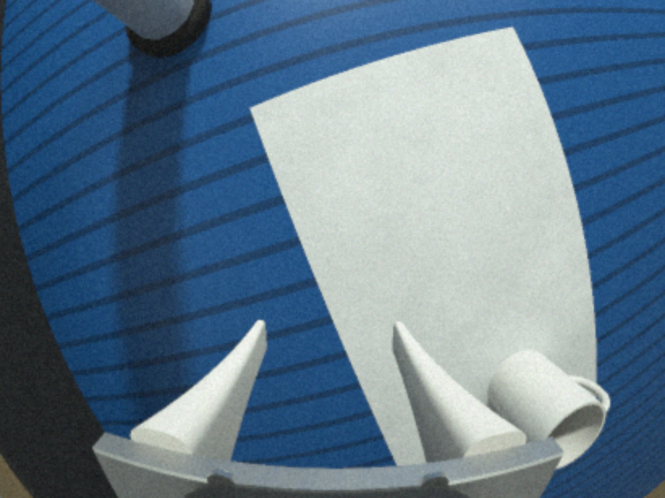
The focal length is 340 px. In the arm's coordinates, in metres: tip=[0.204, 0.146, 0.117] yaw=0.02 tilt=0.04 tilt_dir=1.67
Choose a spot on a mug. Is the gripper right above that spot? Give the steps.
Mug: at (547, 401)
Spot straight below the gripper: (330, 253)
Offset right in the picture ≈ 0.184 m
Offset up in the picture ≈ -0.117 m
Picture right, in the arm's axes = (cos(yaw), sin(yaw)) = (cos(0.02), sin(0.02)) = (1.000, 0.020)
Picture up, in the arm's axes = (-sin(yaw), cos(yaw)) = (-0.020, 1.000)
Move = offset right × picture right + offset up × picture up = 0.184 × (1.000, 0.020) + (-0.117) × (-0.020, 1.000) = (0.186, -0.113) m
Target = tip + move = (0.204, 0.146) + (0.186, -0.113) = (0.390, 0.033) m
Length of the move = √(0.186² + (-0.113)²) = 0.218 m
Lined up (within 0.02 m)? 0.218 ≥ 0.02, so no
